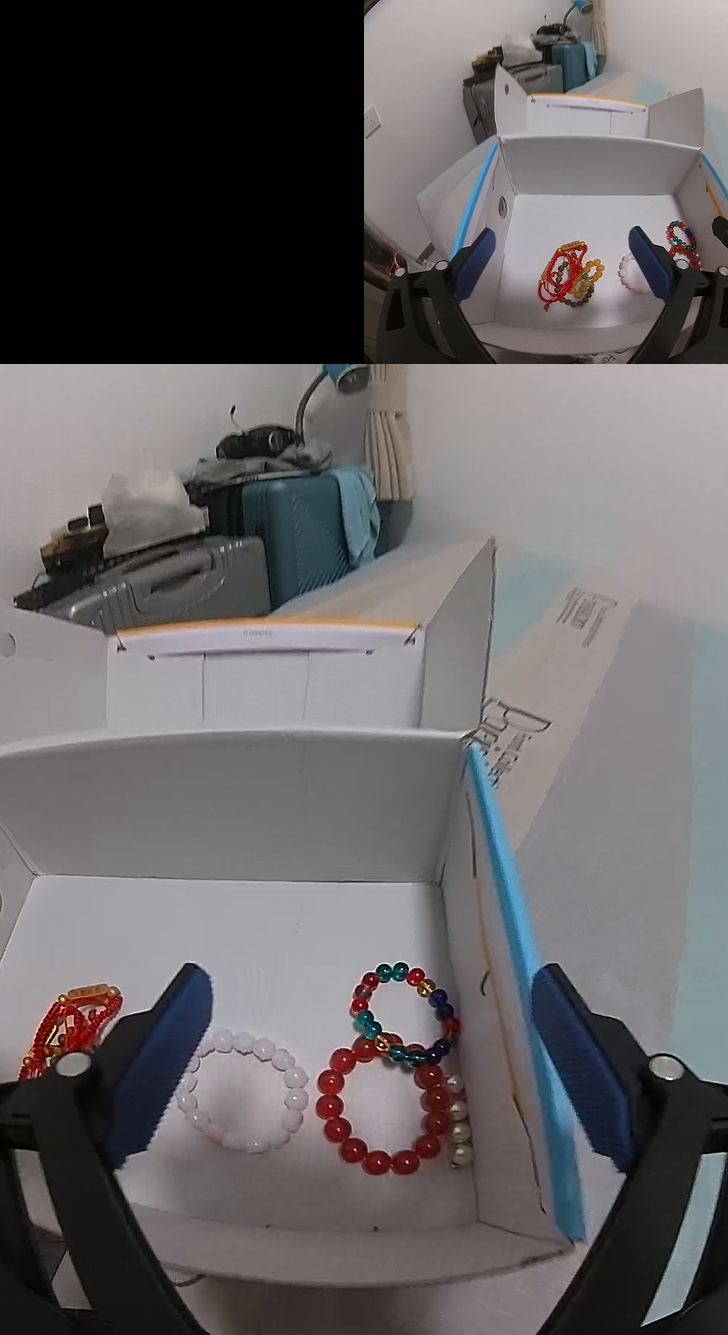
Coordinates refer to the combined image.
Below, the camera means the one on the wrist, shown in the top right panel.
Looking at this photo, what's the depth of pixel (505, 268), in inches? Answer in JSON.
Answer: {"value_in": 8.9}
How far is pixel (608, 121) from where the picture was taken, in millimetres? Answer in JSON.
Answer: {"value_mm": 424}
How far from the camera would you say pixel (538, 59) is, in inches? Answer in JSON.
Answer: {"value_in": 25.9}
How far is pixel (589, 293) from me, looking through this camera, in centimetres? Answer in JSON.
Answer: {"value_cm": 18.8}
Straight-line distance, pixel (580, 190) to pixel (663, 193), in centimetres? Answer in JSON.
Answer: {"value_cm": 17.3}
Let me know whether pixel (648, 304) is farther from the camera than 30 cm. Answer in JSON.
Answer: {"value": false}
